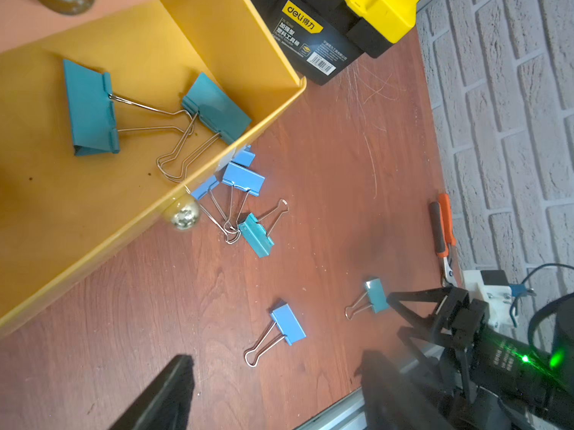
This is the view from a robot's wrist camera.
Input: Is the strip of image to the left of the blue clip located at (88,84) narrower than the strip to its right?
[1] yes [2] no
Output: 1
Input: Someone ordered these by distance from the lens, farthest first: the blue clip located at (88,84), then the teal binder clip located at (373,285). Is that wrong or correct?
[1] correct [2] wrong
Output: 2
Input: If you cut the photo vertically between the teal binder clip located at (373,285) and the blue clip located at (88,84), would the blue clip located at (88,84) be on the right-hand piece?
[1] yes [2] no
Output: 2
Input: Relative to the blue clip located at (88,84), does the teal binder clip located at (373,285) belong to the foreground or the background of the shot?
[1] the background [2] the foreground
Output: 1
